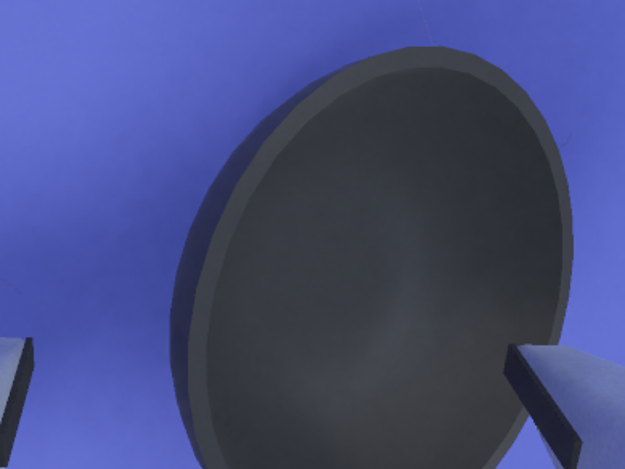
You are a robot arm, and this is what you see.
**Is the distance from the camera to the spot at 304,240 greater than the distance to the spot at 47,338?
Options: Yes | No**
Yes

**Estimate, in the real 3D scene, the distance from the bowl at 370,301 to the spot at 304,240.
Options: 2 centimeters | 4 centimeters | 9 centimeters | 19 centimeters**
2 centimeters

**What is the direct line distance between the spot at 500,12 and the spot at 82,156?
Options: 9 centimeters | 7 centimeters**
9 centimeters

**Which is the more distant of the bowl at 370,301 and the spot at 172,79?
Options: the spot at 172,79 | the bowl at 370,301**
the bowl at 370,301

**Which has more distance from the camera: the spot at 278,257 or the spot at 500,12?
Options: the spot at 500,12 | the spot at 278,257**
the spot at 500,12

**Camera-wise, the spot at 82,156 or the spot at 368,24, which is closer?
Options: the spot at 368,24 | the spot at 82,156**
the spot at 82,156

